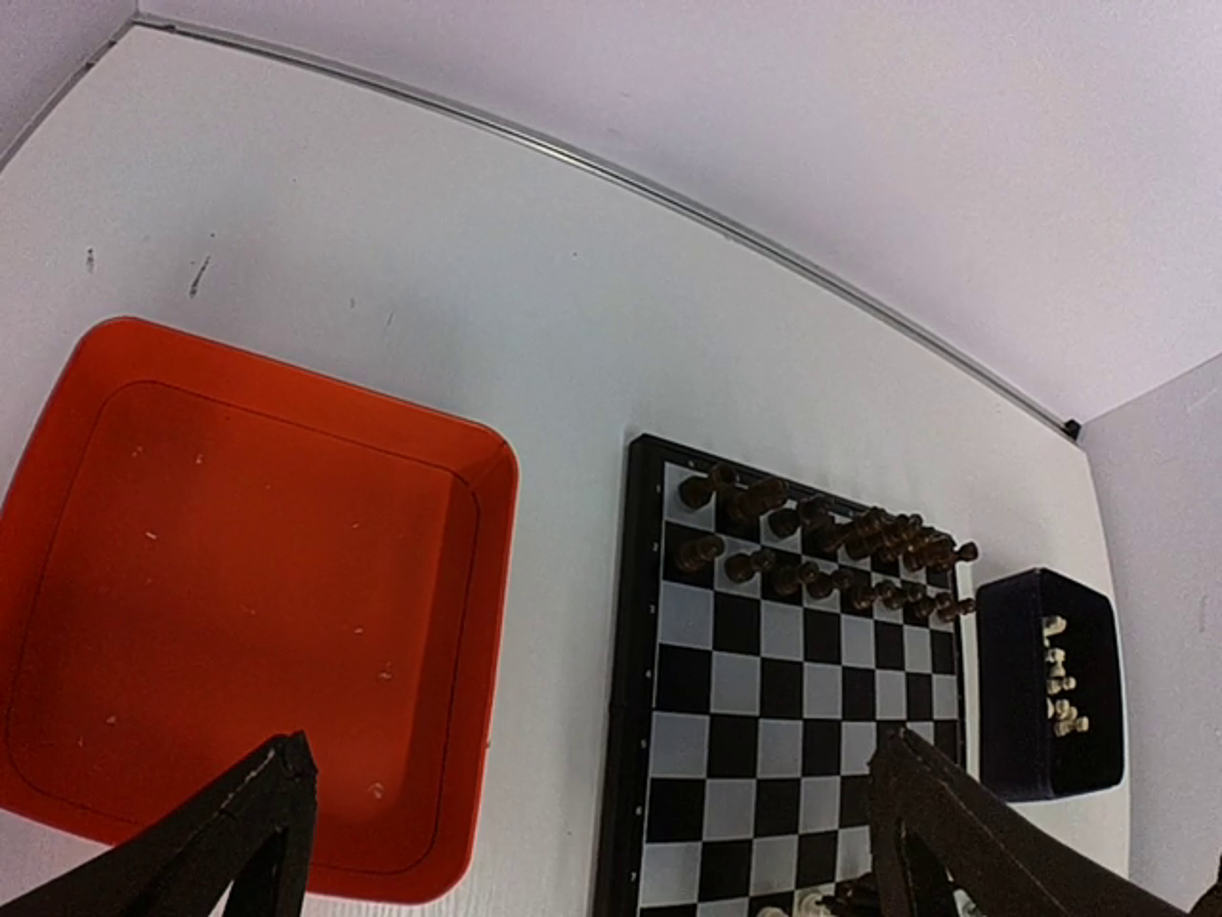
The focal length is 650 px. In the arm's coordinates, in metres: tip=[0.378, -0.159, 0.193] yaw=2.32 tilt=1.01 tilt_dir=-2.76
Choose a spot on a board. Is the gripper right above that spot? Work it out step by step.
Board: at (757, 698)
Going straight down, the gripper lands at: (376, 751)
Error right in the picture ≈ 0.184 m
Error up in the picture ≈ 0.029 m
Picture right, in the arm's axes = (cos(yaw), sin(yaw)) = (cos(2.32), sin(2.32)) = (-0.681, 0.732)
Picture up, in the arm's axes = (-sin(yaw), cos(yaw)) = (-0.732, -0.681)
Move = error right × picture right + error up × picture up = 0.184 × (-0.681, 0.732) + 0.029 × (-0.732, -0.681) = (-0.147, 0.115) m
New position = tip + move = (0.378, -0.159) + (-0.147, 0.115) = (0.231, -0.044) m
Distance to move = √((-0.147)² + 0.115²) = 0.187 m
Lined up (within 0.02 m)? 0.187 ≥ 0.02, so no
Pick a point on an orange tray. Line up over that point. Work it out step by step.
Orange tray: at (252, 545)
Going straight down, the gripper lands at: (376, 751)
Error right in the picture ≈ -0.062 m
Error up in the picture ≈ 0.078 m
Picture right, in the arm's axes = (cos(yaw), sin(yaw)) = (cos(2.32), sin(2.32)) = (-0.681, 0.732)
Picture up, in the arm's axes = (-sin(yaw), cos(yaw)) = (-0.732, -0.681)
Move = error right × picture right + error up × picture up = -0.062 × (-0.681, 0.732) + 0.078 × (-0.732, -0.681) = (-0.015, -0.099) m
New position = tip + move = (0.378, -0.159) + (-0.015, -0.099) = (0.363, -0.258) m
Distance to move = √((-0.015)² + (-0.099)²) = 0.100 m
Lined up already (within 0.02 m)? 0.100 ≥ 0.02, so no
